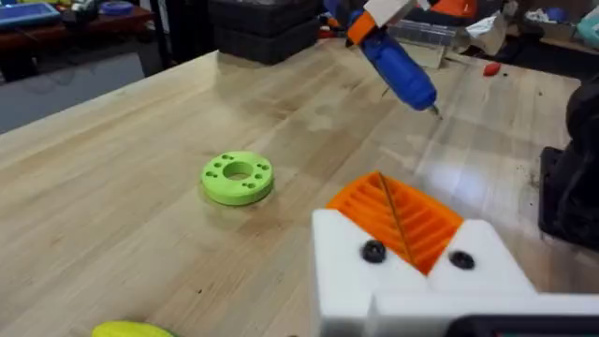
Measure the width of the lime-green disc from the image. Measure in centimetres. Answer in JSON.
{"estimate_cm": 8.8}
